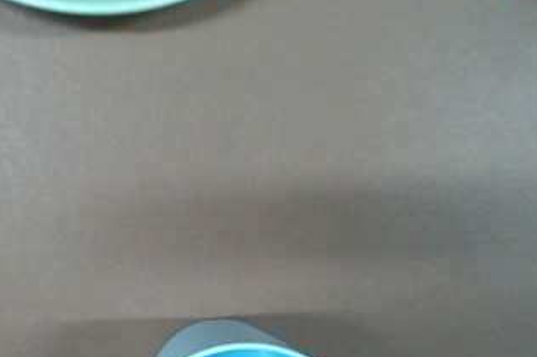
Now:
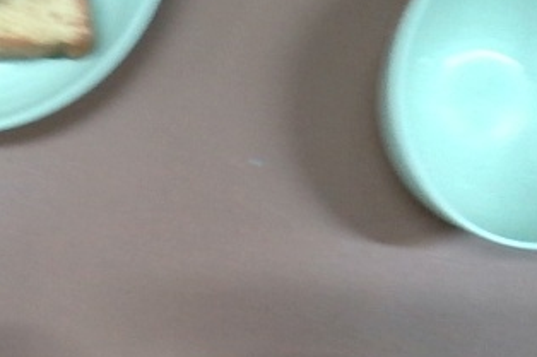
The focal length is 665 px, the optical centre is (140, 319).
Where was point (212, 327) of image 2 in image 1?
[464, 207]
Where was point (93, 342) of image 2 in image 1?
[321, 246]
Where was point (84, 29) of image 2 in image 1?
out of view
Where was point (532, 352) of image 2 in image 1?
out of view
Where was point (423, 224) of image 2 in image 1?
out of view
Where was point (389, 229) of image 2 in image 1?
out of view
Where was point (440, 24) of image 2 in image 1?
out of view
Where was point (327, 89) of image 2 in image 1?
out of view
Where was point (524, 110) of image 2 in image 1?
out of view
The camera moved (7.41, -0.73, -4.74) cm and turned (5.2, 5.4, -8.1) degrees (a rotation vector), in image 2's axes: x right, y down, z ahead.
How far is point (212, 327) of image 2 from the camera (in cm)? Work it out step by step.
In image 1: (464, 207)
Lens distortion: small
Without the rotation = (464, 207) rotated by (-5.2, -5.4, 8.1) degrees = (395, 311)
Disparity in x = 395 − 212 = 183 px
Pixels from centre = 395 − 140 = 255 px
Depth = (focal length × move right − pixels from centre × move ahead) / disparity = (665 × 7.41 − 255 × (-4.74)) / 183 = (4927.65 − (-1208.7)) / 183 = 6136.35 / 183 = 33.5 cm
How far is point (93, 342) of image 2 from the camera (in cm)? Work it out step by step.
In image 1: (321, 246)
Lens distortion: small
Without the rotation = (321, 246) rotated by (-5.2, -5.4, 8.1) degrees = (259, 329)
Disparity in x = 259 − 93 = 166 px
Pixels from centre = 259 − 140 = 119 px
Depth = (focal length × move right − pixels from centre × move ahead) / disparity = (665 × 7.41 − 119 × (-4.74)) / 166 = (4927.65 − (-564.06)) / 166 = 5491.71 / 166 = 33.1 cm
